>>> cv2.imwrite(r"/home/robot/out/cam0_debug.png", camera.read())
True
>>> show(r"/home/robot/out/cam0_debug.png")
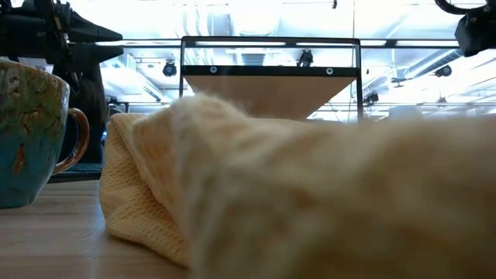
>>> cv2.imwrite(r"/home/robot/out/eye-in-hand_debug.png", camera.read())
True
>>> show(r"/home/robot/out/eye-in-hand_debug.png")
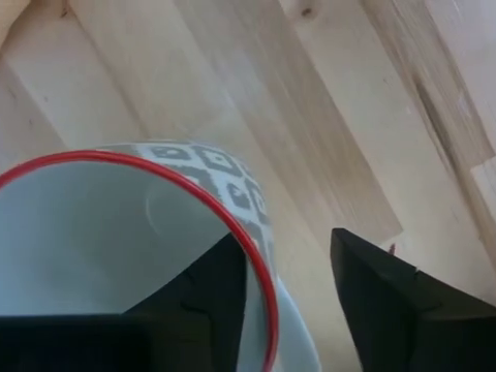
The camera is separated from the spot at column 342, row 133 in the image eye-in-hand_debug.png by 17cm.
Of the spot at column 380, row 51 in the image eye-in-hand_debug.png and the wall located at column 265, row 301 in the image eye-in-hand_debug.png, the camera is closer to the wall located at column 265, row 301 in the image eye-in-hand_debug.png.
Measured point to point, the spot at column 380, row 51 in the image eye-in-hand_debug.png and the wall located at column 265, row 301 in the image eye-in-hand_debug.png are 13cm apart.
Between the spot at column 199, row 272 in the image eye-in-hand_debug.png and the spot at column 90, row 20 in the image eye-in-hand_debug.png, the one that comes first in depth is the spot at column 199, row 272 in the image eye-in-hand_debug.png.
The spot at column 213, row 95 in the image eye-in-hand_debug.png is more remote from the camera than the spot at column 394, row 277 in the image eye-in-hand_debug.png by 10cm.
